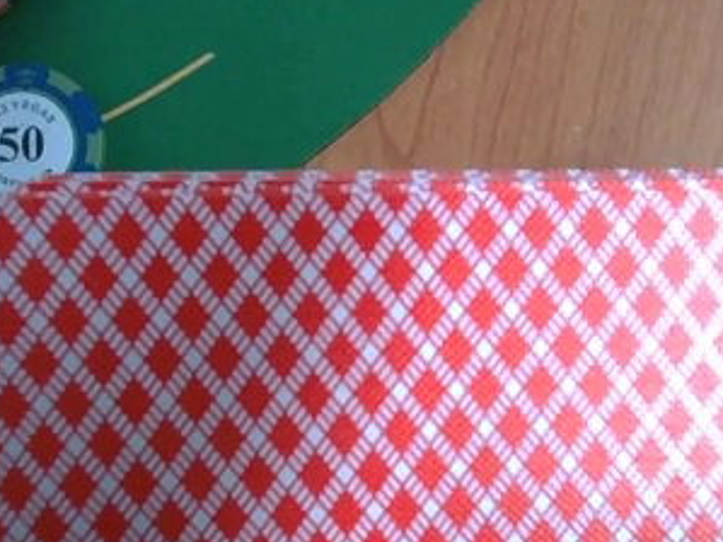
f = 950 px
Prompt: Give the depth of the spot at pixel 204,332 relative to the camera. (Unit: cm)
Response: 7 cm.

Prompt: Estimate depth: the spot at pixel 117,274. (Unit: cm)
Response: 7 cm.

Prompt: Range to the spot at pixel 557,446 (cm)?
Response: 7 cm.

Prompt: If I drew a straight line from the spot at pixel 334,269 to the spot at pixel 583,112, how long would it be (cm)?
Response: 19 cm.

